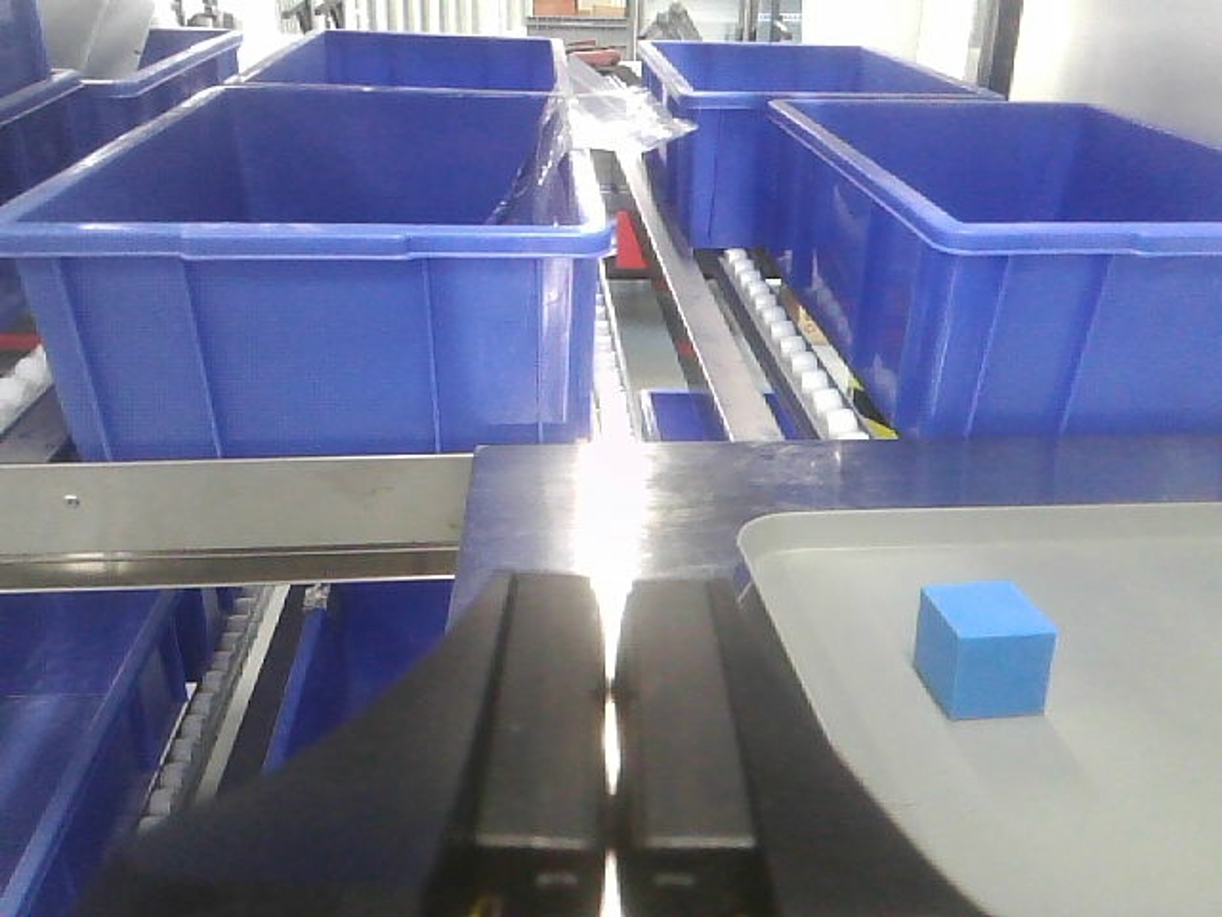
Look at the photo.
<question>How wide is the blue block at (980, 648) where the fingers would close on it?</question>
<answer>4.7 cm</answer>
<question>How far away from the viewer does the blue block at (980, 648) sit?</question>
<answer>31.9 cm</answer>
